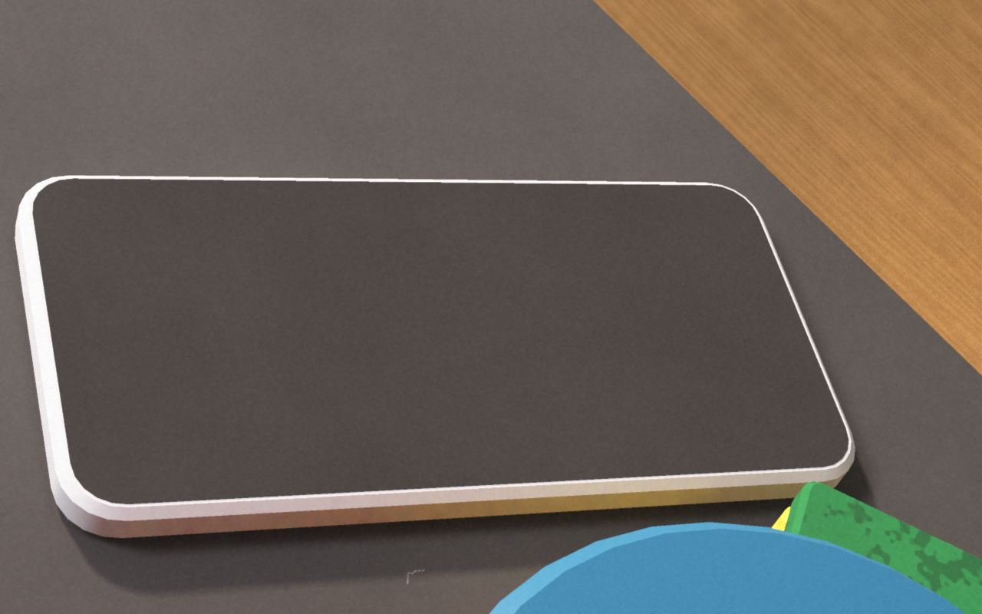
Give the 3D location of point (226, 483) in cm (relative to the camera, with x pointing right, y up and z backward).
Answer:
(-4.1, -2.7, -30.8)

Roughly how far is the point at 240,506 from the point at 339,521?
0.018 meters

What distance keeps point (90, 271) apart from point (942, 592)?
0.475 ft

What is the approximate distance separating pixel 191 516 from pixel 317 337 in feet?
0.137

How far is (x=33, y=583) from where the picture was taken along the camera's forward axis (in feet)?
0.974

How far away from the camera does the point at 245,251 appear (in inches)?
13.32

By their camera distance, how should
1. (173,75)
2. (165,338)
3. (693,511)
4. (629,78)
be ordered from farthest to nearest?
1. (629,78)
2. (173,75)
3. (693,511)
4. (165,338)

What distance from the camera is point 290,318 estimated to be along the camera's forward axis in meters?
0.332

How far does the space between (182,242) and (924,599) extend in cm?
16.6

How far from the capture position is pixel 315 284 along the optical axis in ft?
1.111

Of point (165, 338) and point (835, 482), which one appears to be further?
point (835, 482)

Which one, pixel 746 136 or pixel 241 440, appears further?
pixel 746 136

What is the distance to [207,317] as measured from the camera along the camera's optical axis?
32.7 centimetres

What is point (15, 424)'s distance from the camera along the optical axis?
0.313 metres

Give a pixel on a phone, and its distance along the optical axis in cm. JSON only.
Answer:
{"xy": [412, 351], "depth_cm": 33.6}

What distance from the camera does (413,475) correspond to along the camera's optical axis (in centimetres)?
32.0

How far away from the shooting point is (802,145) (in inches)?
63.25

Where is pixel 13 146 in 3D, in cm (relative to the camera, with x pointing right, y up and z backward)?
(-8.4, 2.8, -34.8)
